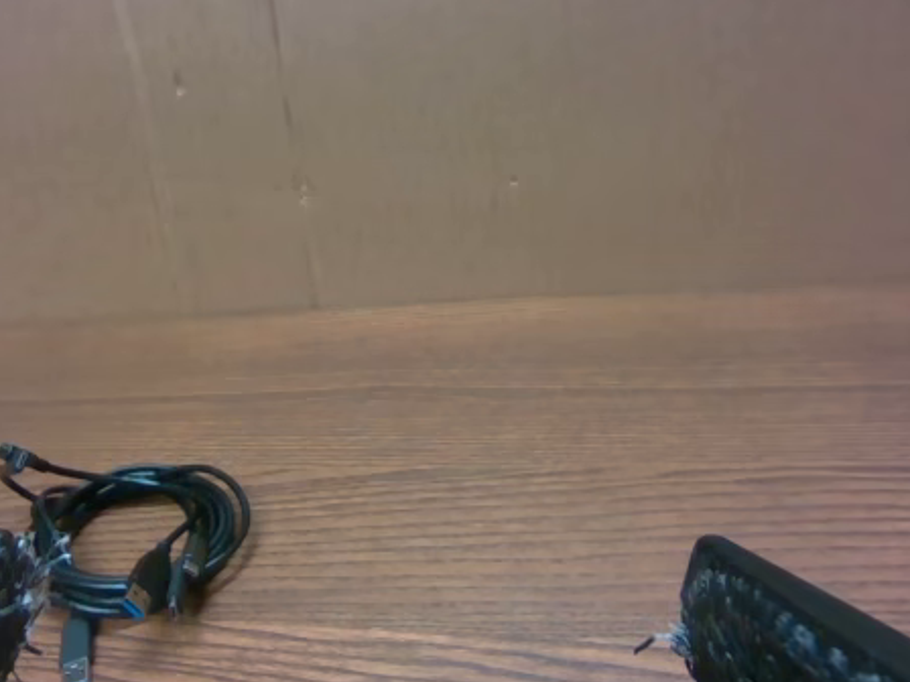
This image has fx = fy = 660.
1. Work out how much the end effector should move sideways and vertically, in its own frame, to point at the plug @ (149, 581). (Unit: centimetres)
You'd move 10.7 cm to the left and 17.6 cm down.
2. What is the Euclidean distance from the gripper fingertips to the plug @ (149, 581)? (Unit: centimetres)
It measures 26.6 cm.
